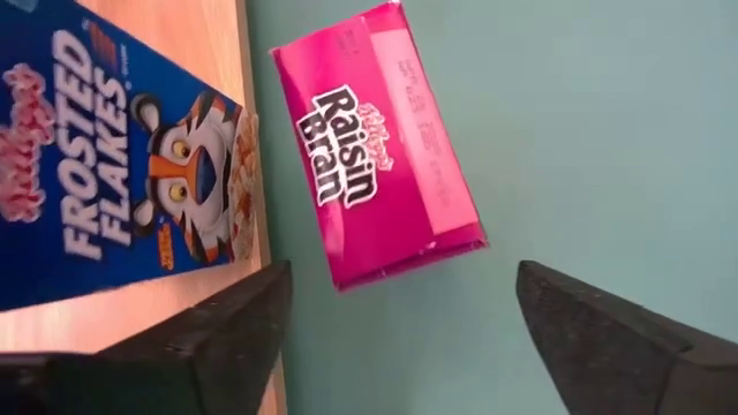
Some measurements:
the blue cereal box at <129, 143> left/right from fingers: left: 8.1 cm
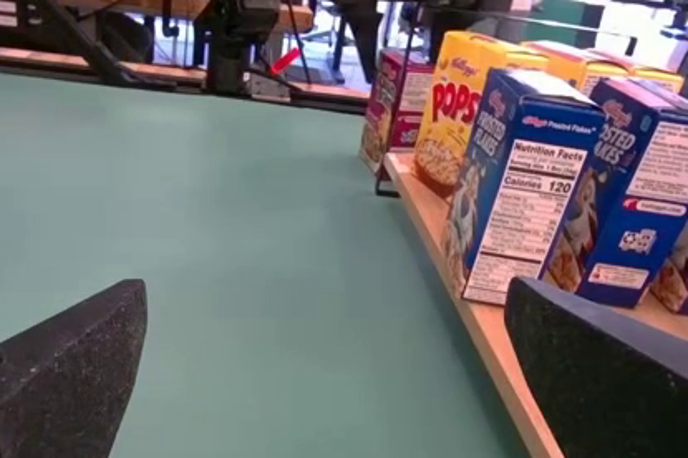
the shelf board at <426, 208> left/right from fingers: right: 9.4 cm
